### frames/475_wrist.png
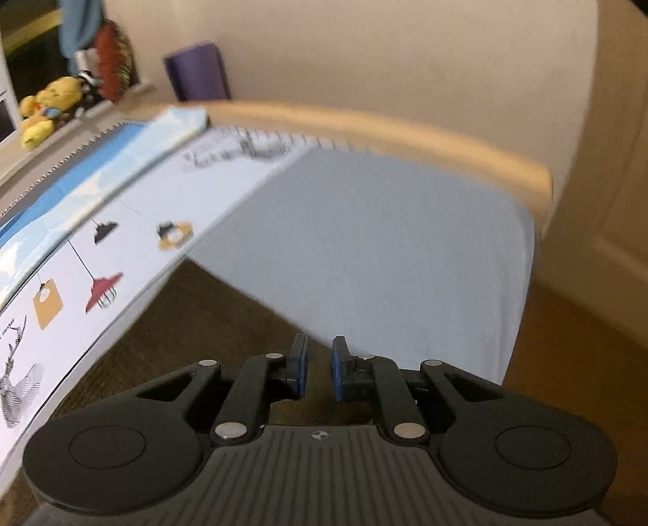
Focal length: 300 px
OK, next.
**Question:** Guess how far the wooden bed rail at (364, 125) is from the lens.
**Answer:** 18.5 in.

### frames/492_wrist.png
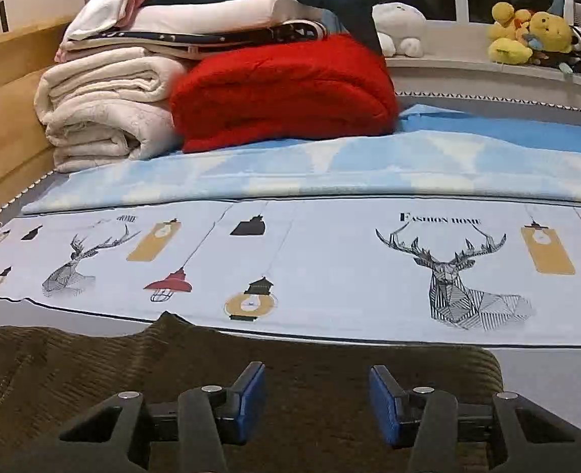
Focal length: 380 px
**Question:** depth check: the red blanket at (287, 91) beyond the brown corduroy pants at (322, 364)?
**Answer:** Yes.

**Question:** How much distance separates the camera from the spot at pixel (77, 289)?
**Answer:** 21.2 in.

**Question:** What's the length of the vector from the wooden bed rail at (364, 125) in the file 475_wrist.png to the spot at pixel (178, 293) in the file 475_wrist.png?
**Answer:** 15.5 in.

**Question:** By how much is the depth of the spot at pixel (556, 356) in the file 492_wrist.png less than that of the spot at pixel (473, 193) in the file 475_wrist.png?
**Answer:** 3.5 in.

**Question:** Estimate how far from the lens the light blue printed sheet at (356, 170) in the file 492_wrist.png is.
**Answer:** 28.6 in.

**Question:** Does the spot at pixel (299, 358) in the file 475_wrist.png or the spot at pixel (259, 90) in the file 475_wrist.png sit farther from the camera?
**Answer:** The spot at pixel (259, 90) in the file 475_wrist.png.

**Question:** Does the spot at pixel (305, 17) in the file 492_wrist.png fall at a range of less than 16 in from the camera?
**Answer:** No.

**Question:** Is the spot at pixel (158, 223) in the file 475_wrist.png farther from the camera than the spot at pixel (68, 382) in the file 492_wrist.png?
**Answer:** Yes.

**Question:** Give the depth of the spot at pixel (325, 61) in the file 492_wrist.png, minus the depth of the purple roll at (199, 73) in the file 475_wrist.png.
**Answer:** -5.4 in.

